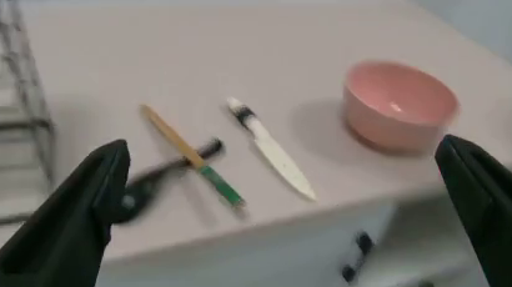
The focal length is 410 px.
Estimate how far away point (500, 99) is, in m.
0.694
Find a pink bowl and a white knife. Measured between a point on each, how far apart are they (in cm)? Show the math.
Pink bowl: pixel (401, 104), depth ≈ 58.6 cm
White knife: pixel (279, 159), depth ≈ 48.8 cm
Difference in the image plane ≈ 19.9 cm
Depth difference = 58.6 - 48.8 = 9.8 cm
Straight-line distance = √(difference in the image plane² + depth difference²) = √(19.9² + 9.8²) = 22.2 cm
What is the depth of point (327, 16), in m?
0.869
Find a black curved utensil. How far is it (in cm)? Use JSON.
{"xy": [142, 187], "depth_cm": 40.5}
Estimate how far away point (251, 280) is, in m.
0.519
